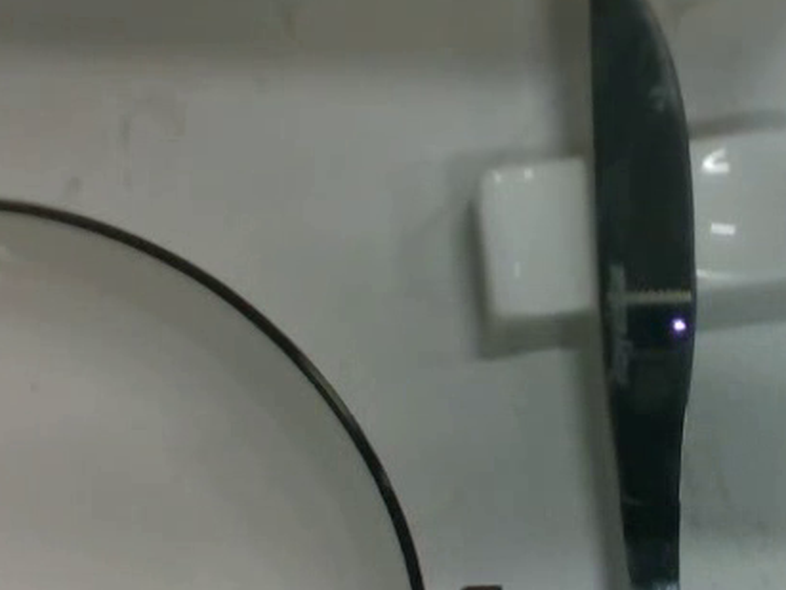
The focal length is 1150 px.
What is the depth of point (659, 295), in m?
0.219
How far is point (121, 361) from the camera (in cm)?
23.6
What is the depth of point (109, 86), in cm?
24.3
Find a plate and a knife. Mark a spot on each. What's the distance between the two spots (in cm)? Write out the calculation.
Plate: at (184, 552), depth ≈ 23.6 cm
Knife: at (641, 138), depth ≈ 21.9 cm
Offset in the image plane ≈ 12.2 cm
Depth offset = 23.6 − 21.9 = 1.7 cm
Total distance = √(offset in the image plane² + depth offset²) = √(12.2² + 1.7²) = 12.3 cm
